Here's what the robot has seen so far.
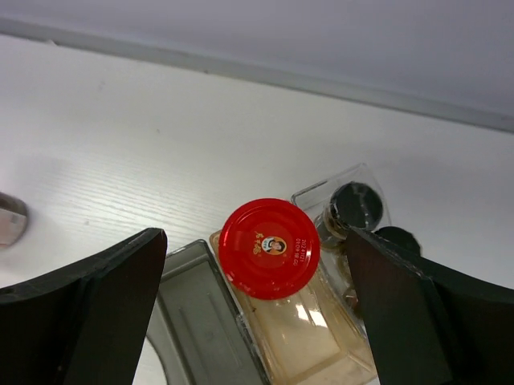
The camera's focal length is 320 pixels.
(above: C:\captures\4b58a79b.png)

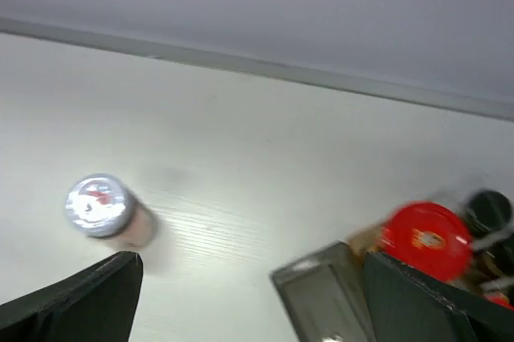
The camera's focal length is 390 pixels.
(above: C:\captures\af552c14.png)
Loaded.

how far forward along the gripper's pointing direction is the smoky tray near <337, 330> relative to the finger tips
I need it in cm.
about 8.5 cm
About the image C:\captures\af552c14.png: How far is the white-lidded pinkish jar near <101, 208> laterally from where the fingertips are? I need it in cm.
14.1 cm to the left
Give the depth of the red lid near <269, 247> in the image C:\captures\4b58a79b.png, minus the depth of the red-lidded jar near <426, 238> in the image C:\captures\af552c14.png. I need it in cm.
-9.2 cm
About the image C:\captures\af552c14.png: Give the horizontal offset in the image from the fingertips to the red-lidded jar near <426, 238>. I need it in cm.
13.4 cm to the right
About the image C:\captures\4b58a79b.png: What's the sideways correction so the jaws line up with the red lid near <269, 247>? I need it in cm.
1.0 cm to the right
